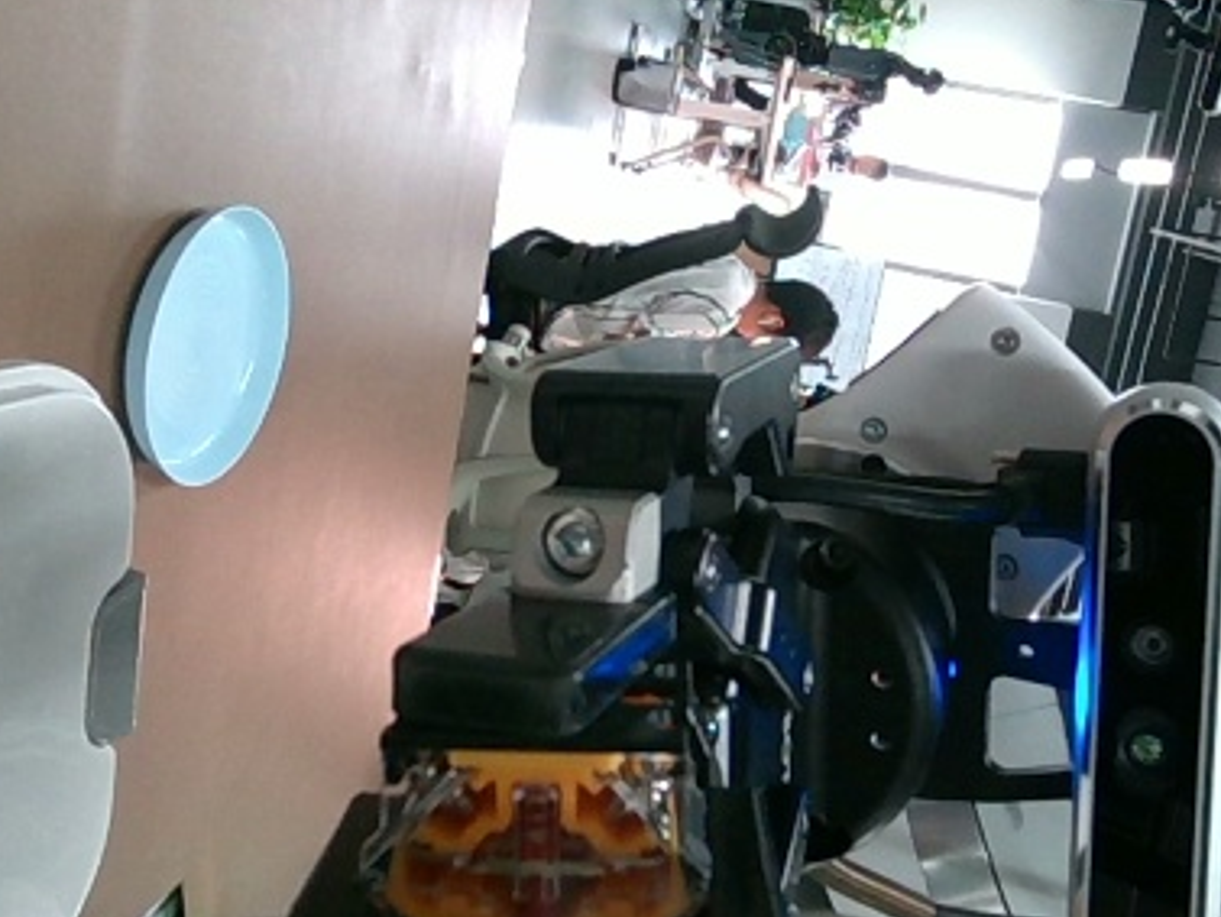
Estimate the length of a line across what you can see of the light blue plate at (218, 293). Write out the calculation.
True span ≈ 17.8 cm
Opposite edges: (180, 480), (234, 210)
Span in pixels = sqrt((234 - 180)^2 + (480 - 210)^2) = 275 px
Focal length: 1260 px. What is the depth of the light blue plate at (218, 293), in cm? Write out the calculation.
Distance from the camera = focal length * true span / span in pixels = 1260 * 17.8 / 275 = 81.6 cm
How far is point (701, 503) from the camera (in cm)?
22.8
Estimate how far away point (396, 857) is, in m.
0.13
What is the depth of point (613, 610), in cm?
16.5
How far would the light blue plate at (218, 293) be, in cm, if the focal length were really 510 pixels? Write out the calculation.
Distance from the camera = focal length * true span / span in pixels = 510 * 17.8 / 275 = 33.0 cm
